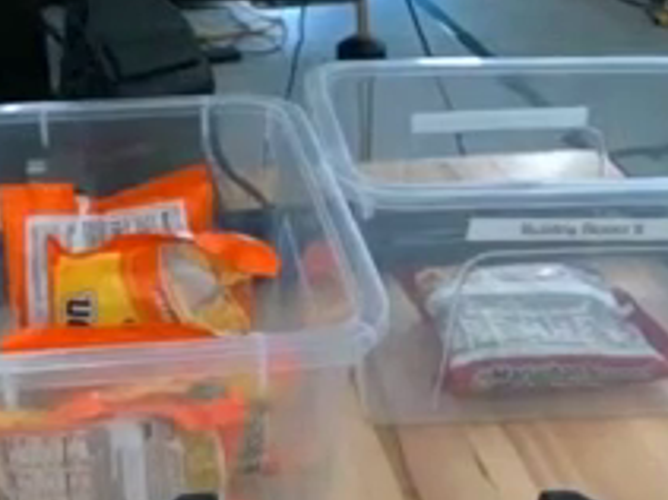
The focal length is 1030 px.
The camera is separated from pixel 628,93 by 673 millimetres.
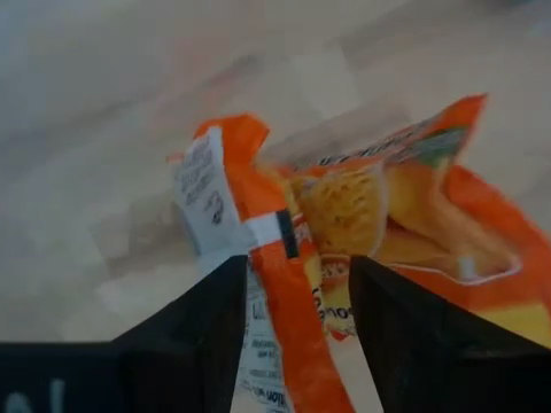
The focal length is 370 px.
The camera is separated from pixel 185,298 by 75 millimetres.
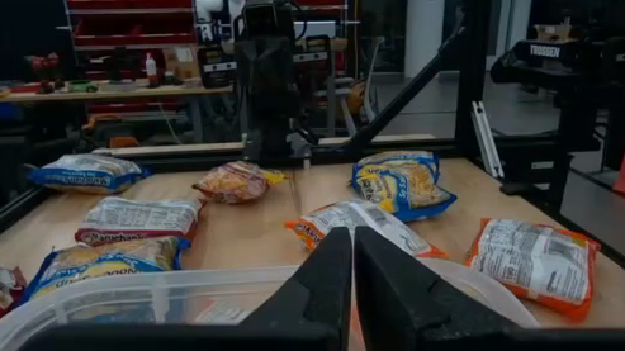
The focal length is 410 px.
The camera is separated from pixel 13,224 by 567 millimetres.
